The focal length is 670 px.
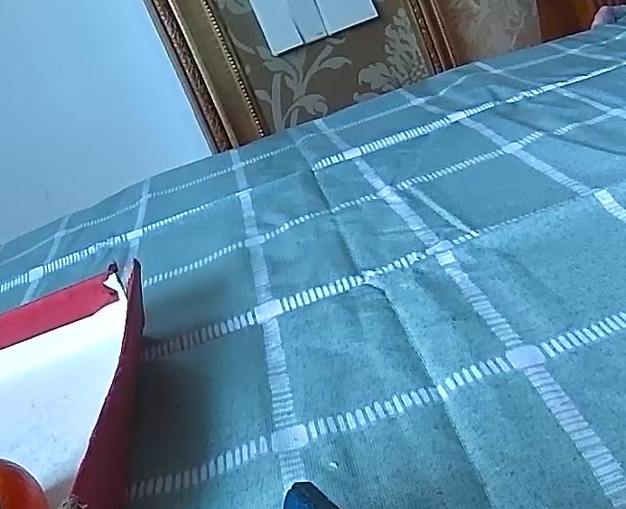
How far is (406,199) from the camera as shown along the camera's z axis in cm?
39.8

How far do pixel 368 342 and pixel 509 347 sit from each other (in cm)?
6.0

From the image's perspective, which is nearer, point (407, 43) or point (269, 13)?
point (269, 13)

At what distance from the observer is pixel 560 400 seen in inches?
8.00

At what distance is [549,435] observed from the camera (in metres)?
0.191

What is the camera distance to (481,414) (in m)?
0.209

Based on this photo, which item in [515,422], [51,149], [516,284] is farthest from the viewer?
[51,149]

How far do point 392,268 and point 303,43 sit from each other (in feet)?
2.127

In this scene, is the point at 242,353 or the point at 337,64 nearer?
the point at 242,353

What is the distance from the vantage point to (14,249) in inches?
24.69

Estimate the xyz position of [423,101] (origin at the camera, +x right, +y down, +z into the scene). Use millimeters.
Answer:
(103, -136, 595)

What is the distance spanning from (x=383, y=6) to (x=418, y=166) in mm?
580

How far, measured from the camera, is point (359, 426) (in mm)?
223

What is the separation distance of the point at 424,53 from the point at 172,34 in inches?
14.81

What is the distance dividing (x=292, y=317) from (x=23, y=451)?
0.446ft

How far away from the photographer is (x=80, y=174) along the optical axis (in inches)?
34.89

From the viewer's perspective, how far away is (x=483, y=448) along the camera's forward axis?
0.194m

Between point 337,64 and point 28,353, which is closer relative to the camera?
point 28,353

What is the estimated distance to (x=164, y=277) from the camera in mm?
413

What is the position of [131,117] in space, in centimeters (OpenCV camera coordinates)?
(-24.1, -19.2, 89.3)

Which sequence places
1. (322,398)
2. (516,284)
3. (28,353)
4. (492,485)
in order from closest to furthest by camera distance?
(492,485) → (322,398) → (516,284) → (28,353)

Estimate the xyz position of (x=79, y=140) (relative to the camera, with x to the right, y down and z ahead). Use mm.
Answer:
(-310, -160, 875)

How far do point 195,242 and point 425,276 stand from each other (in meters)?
0.197
